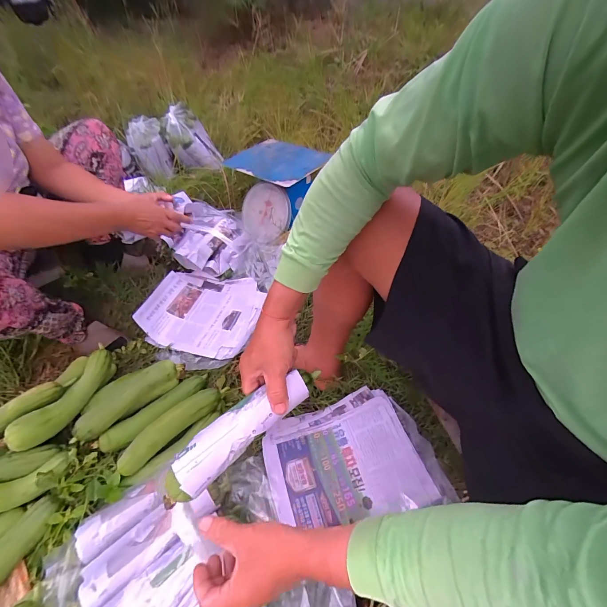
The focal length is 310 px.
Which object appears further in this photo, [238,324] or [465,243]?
[238,324]

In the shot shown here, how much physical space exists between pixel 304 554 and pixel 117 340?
75.3 centimetres

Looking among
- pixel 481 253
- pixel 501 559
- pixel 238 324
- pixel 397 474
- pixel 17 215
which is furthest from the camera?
pixel 238 324

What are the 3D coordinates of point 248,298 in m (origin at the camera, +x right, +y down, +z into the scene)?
(-0.160, -0.013, 0.888)

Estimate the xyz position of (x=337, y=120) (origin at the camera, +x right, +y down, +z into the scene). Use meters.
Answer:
(0.173, -0.917, 1.542)

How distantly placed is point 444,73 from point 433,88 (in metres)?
0.01

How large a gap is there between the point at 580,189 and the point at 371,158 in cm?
19.7

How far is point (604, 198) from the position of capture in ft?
0.65

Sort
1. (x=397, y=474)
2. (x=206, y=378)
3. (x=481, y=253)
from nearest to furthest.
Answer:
(x=481, y=253), (x=397, y=474), (x=206, y=378)

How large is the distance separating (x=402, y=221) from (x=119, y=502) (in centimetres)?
66.5

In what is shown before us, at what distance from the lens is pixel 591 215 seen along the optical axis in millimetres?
210

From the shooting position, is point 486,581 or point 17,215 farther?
point 17,215

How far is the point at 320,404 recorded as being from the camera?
696 mm

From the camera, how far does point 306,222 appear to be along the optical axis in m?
0.39

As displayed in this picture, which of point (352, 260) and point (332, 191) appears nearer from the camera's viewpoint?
point (332, 191)

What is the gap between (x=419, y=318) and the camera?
47.9 centimetres

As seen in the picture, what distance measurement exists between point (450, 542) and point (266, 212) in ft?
3.08

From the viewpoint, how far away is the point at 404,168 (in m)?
0.31

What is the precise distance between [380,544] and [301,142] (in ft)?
4.24

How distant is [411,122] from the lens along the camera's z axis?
0.944ft

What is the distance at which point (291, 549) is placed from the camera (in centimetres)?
33.9

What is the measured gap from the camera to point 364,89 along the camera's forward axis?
5.700 ft

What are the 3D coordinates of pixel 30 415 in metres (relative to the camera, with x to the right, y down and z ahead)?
(-0.557, 0.228, 0.626)
